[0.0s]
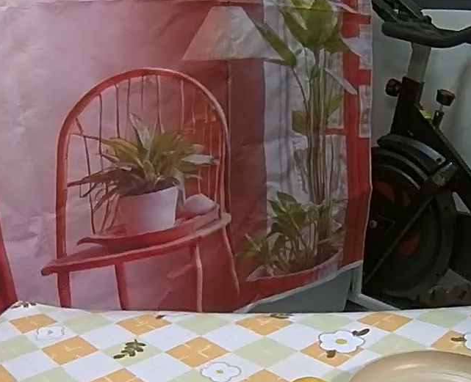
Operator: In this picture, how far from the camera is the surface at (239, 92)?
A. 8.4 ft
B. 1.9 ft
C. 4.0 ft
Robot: C
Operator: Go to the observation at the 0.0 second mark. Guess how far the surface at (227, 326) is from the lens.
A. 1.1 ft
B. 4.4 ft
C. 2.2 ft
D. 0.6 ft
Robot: C
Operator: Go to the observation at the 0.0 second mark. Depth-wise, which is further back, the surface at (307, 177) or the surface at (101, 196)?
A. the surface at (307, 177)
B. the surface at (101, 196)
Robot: A
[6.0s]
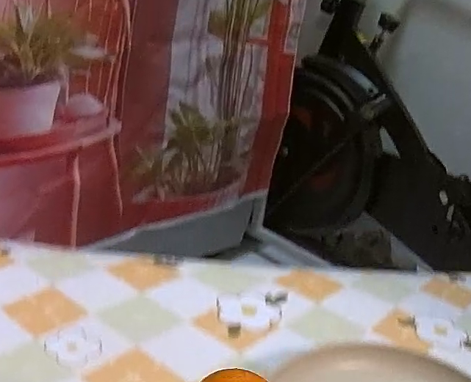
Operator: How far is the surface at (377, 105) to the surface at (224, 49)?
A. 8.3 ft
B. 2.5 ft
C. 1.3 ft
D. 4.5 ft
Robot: C
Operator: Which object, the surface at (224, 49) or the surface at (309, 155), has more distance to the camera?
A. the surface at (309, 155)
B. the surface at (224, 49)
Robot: A
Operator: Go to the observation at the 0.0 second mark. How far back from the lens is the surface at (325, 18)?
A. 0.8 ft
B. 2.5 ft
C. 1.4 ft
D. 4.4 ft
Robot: D
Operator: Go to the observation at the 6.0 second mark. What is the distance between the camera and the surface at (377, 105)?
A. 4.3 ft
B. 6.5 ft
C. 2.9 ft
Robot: A
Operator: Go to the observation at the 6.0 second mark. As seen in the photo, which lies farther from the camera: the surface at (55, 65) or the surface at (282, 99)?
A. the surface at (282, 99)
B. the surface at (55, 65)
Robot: A
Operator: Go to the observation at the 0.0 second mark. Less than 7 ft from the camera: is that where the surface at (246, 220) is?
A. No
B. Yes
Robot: B
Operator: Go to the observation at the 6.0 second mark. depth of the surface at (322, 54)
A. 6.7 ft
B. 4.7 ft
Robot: B
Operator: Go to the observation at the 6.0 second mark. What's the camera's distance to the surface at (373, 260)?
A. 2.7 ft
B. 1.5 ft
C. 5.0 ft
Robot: C
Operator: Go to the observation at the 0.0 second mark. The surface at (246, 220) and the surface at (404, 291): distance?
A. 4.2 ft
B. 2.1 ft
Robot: B
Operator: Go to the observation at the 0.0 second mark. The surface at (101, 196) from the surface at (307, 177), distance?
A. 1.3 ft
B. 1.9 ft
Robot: B
